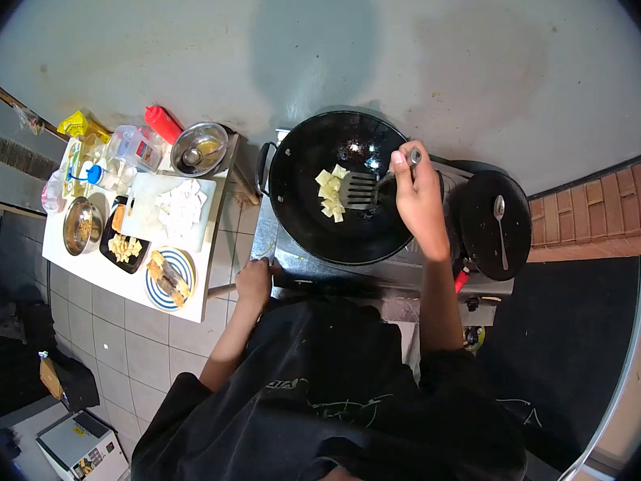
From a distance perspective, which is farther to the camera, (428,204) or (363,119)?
(363,119)

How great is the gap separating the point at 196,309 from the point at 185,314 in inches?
1.58

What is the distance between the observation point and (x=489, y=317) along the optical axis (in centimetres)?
69.1

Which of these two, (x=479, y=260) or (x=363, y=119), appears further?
(x=479, y=260)

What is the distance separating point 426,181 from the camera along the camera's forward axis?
0.275 meters

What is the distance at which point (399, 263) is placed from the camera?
54.8cm

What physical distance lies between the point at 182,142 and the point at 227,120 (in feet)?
0.561

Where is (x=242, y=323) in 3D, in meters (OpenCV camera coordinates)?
(-0.138, 0.147, 0.407)

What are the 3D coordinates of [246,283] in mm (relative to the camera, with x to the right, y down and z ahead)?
(-141, 84, 456)

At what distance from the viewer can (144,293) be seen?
618 millimetres

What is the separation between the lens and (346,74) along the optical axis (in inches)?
15.79

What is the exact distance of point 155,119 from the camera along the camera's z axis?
20.81 inches

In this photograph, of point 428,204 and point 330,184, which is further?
point 330,184

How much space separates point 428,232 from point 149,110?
0.735m

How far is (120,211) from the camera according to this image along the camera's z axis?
24.60 inches

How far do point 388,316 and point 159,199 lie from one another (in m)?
0.718

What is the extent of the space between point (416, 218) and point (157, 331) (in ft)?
5.237

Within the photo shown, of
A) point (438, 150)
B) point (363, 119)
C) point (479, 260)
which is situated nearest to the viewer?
point (363, 119)

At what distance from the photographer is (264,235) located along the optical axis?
2.158ft

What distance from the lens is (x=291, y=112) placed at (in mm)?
563

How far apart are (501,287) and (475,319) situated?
184 mm

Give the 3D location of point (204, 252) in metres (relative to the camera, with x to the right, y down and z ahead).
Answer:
(-0.335, 0.034, 0.664)

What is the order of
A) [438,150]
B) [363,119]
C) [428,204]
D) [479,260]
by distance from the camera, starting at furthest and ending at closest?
1. [438,150]
2. [479,260]
3. [363,119]
4. [428,204]
